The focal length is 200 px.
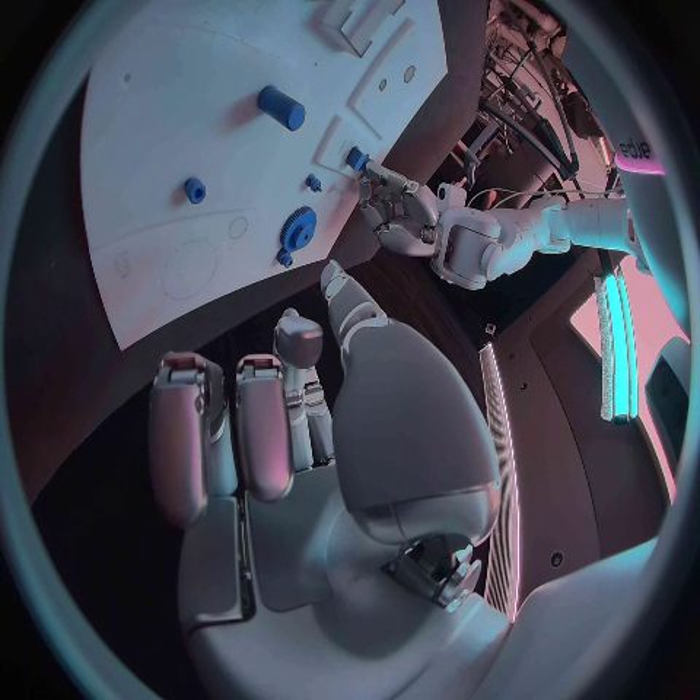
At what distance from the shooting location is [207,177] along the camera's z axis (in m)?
0.10

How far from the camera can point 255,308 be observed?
32.7cm

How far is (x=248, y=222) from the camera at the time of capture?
0.591 ft

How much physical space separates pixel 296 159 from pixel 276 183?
1.17 inches

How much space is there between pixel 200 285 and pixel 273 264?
0.395ft

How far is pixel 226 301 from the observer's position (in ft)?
0.80

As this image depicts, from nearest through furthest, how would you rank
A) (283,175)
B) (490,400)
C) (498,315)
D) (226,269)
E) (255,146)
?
(255,146) → (283,175) → (226,269) → (490,400) → (498,315)

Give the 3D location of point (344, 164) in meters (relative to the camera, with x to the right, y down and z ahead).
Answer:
(-0.001, -0.199, 0.217)

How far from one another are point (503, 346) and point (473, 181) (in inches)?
58.61

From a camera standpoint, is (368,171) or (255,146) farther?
(368,171)

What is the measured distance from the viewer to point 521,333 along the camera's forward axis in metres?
1.66

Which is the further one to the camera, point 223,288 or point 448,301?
point 448,301

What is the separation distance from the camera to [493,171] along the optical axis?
101.7 centimetres

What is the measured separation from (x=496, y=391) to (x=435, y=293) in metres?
1.09

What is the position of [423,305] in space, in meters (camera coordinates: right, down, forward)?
(0.757, -0.345, 1.789)

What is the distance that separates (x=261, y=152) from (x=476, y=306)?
2533 mm

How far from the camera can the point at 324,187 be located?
23.6 cm

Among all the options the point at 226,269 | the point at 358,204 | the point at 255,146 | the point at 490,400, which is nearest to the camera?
the point at 255,146

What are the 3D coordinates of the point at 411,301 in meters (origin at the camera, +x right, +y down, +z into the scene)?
(0.601, -0.354, 1.689)

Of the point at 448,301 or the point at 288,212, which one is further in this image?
the point at 448,301

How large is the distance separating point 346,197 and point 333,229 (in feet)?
0.21

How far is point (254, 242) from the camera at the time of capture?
210mm

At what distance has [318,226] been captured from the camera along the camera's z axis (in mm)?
303
